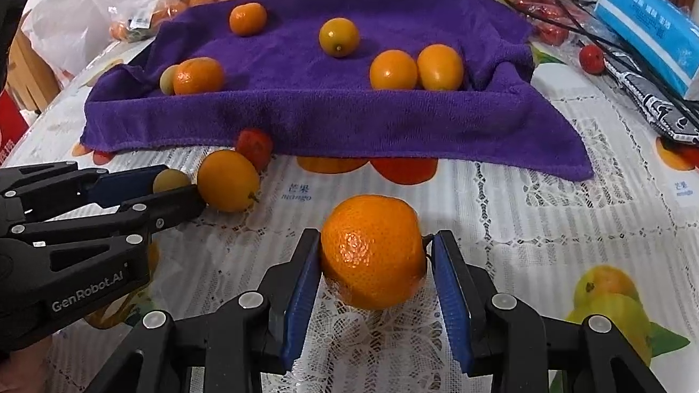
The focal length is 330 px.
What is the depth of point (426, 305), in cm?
12.5
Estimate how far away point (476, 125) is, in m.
0.17
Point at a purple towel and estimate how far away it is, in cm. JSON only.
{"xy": [317, 107], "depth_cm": 17.1}
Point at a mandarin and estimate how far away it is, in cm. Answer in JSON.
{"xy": [372, 250], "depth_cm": 10.2}
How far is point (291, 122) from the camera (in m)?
0.18
